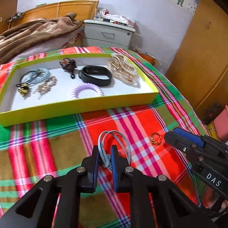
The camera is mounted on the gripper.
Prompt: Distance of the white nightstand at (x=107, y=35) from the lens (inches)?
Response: 27.1 inches.

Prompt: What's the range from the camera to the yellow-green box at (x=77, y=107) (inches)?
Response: 5.5 inches.

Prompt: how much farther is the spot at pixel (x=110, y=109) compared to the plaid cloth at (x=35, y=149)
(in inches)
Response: 2.8 inches.

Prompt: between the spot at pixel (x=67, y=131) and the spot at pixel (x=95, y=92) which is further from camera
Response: The spot at pixel (x=95, y=92).

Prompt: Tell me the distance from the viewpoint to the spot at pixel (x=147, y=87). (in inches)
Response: 8.4 inches.

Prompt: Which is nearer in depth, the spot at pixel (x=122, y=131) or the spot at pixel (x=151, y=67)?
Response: The spot at pixel (x=122, y=131).

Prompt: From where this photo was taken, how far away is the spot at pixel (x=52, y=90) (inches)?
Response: 6.5 inches.

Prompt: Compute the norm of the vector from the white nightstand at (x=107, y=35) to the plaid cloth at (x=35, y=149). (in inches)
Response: 35.0 inches.

